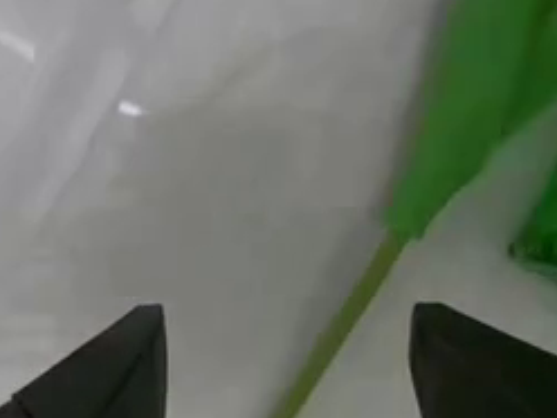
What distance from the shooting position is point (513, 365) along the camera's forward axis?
8.5 cm

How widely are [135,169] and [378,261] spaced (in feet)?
0.19

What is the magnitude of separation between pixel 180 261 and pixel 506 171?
73mm

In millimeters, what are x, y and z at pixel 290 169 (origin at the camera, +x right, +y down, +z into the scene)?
(2, -8, 159)

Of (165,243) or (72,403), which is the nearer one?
(72,403)

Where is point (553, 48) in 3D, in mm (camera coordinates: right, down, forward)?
(56, -33, 155)

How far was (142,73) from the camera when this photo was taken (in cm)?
15.4

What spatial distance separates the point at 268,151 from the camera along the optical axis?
15.8 cm

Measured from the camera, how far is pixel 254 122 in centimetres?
15.7

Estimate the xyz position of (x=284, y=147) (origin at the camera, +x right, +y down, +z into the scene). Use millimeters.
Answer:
(1, -13, 158)

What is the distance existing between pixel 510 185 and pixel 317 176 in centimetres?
4.2

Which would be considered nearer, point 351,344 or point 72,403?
point 72,403

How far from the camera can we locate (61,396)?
73mm

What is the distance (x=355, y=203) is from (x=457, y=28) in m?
0.04

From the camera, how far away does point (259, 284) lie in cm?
15.9

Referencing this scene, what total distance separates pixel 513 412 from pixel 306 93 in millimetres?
95

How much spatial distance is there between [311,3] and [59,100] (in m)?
0.06

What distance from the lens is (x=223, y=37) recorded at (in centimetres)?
15.5

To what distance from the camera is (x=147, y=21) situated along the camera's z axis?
0.503 ft

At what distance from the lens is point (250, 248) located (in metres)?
0.16
